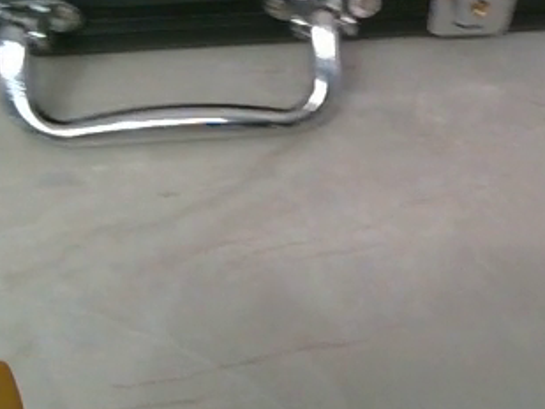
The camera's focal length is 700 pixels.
Depth of the surface at column 385, row 288 from the viewer?
=> 19 centimeters.
What's the z-distance of the silver handle seen at column 171, row 120 from the camera?
=> 22 centimeters.
For the surface at column 314, row 374 and the surface at column 519, row 62, whose distance to the camera is larger?
=> The surface at column 519, row 62.
Give the 3D distance separating the surface at column 385, row 288 and the silver handle seen at column 171, row 120.
=> 8 centimeters.
Report the depth value at the surface at column 216, row 332.
=> 19 centimeters.
